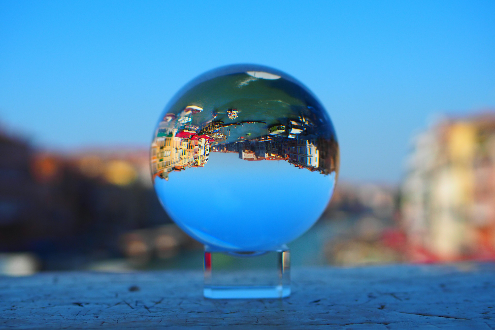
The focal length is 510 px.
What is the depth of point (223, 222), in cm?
21.0
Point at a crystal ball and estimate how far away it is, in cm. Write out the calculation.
Position in the image: (244, 158)
Opposite edges: (155, 130), (334, 185)
Apparent span = √((334 − 155)² + (185 − 130)²) = 187 px
Physical span ≈ 7.7 cm
Depth = focal length × physical span ÷ apparent span = 510 × 7.7 ÷ 187 = 21.0 cm
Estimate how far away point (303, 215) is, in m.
0.215
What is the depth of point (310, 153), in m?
0.213
